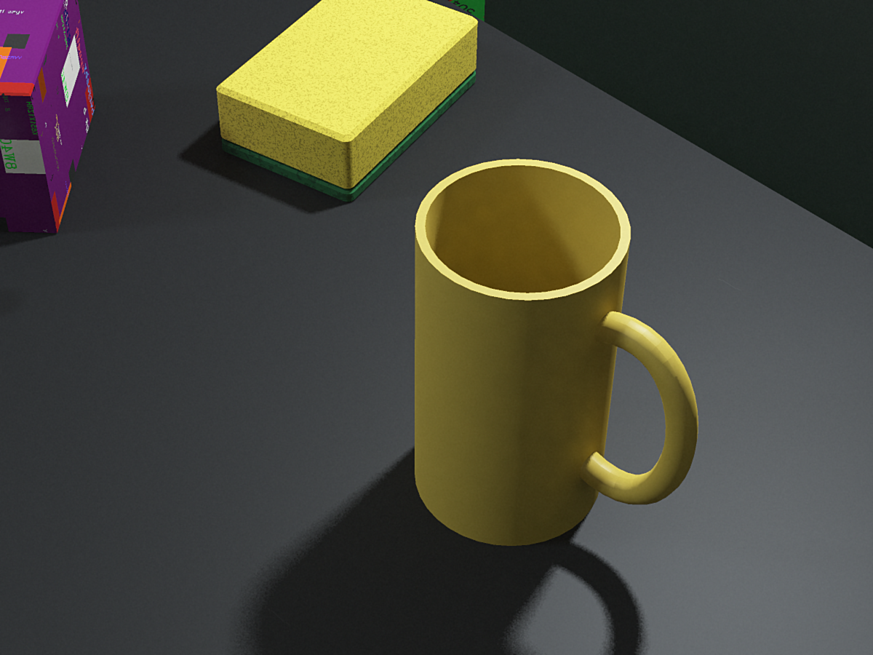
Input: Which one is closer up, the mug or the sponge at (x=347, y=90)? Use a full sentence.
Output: Out of the mug and the sponge at (x=347, y=90), closest to the camera is the mug.
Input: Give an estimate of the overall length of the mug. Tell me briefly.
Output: Physically, the mug is about 12.8 cm in length.
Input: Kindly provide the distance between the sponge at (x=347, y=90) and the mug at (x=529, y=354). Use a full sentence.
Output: The distance from the sponge at (x=347, y=90) to the mug at (x=529, y=354) is 22.8 cm.
